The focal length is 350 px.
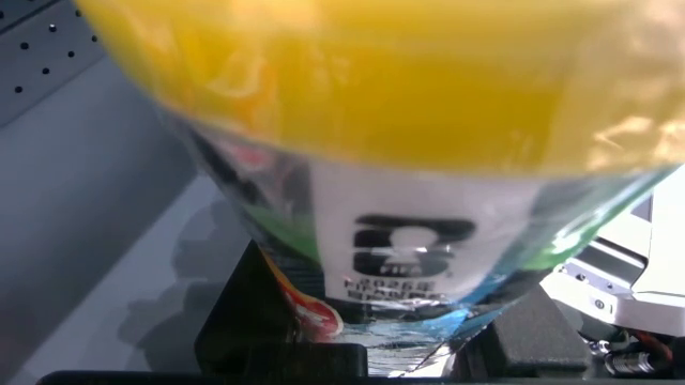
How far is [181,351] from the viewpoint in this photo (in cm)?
21.1

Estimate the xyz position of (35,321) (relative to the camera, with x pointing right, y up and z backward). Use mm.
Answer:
(-186, -77, -211)

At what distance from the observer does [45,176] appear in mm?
258

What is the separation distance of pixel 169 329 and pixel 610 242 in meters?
0.417

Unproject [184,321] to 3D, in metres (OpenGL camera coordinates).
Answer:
(-0.099, -0.079, -0.219)

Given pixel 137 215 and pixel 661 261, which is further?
pixel 661 261

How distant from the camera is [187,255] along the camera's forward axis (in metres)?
0.240

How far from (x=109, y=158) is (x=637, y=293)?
490mm

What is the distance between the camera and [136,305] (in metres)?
0.221

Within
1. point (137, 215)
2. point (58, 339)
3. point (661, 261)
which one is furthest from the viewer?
point (661, 261)

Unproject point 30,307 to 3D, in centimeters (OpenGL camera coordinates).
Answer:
(-19.2, -6.9, -21.5)

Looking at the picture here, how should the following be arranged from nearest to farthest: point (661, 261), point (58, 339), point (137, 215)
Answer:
1. point (58, 339)
2. point (137, 215)
3. point (661, 261)

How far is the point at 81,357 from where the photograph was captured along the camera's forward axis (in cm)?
20.4

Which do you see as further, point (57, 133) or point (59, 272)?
point (57, 133)

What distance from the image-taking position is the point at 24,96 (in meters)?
0.278

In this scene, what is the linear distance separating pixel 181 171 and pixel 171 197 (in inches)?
0.89

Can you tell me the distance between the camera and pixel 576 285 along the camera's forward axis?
34.7 cm

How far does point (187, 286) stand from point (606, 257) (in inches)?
15.61

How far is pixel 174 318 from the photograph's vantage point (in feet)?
0.721

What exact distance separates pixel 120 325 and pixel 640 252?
0.464 metres

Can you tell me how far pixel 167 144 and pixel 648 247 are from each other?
18.60 inches

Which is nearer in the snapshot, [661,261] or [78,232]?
[78,232]

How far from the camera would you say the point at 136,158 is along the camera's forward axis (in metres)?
0.273
